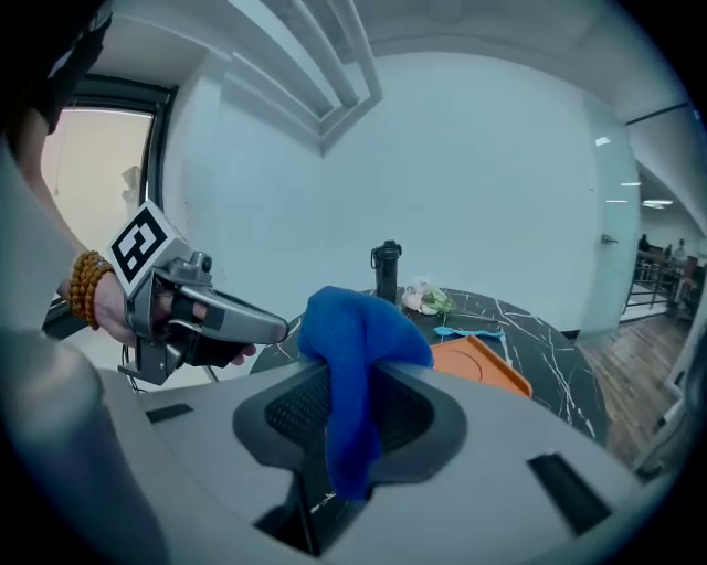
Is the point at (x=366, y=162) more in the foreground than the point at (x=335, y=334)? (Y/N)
N
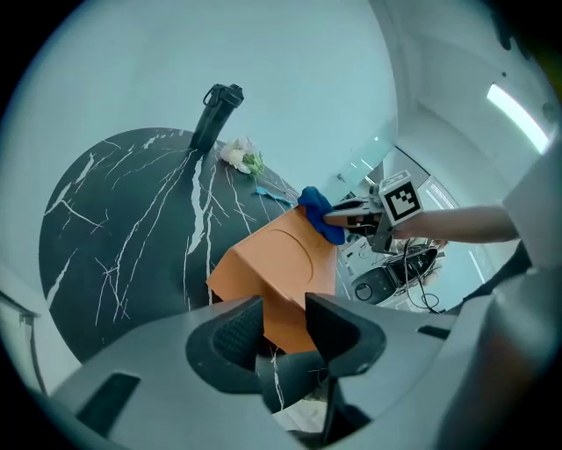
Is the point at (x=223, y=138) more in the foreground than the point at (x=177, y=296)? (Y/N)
N
